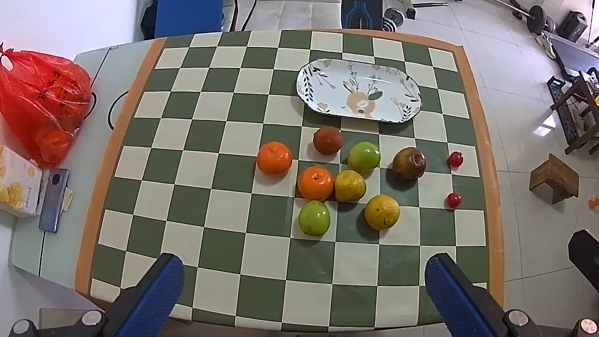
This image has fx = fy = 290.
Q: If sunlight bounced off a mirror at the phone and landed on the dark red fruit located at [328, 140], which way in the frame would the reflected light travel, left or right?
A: right
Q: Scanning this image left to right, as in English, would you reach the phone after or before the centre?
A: before
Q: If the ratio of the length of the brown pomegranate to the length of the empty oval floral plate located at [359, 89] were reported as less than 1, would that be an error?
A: no
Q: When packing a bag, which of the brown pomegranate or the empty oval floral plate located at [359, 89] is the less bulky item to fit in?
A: the brown pomegranate
